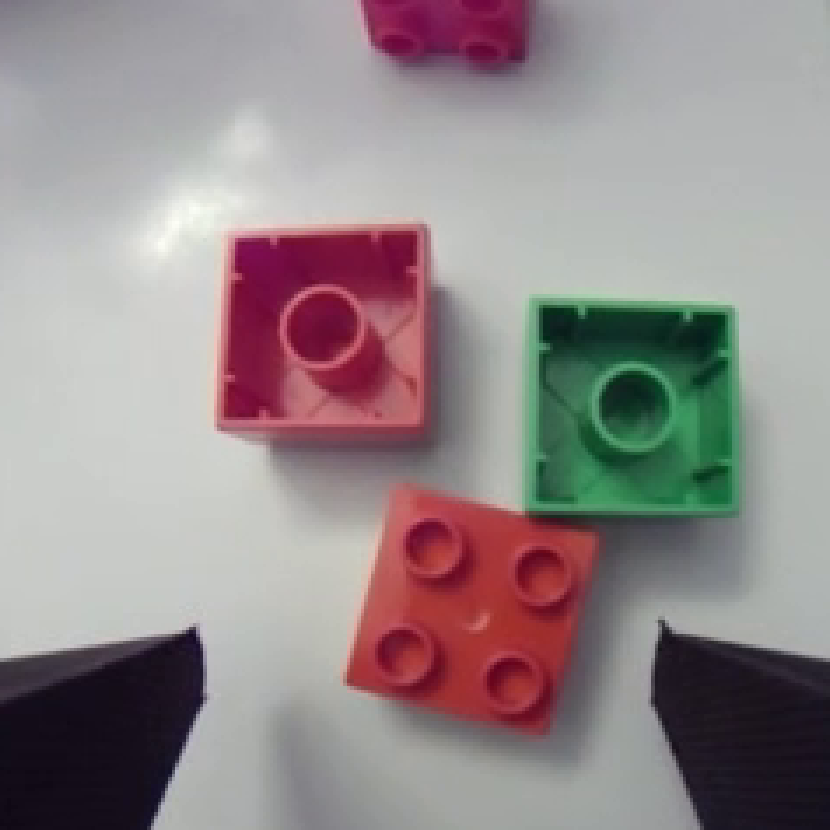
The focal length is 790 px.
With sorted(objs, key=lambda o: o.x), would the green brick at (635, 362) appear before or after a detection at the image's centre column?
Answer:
after
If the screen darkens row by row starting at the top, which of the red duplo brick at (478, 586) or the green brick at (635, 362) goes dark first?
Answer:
the green brick
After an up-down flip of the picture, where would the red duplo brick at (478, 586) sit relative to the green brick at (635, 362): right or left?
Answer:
left
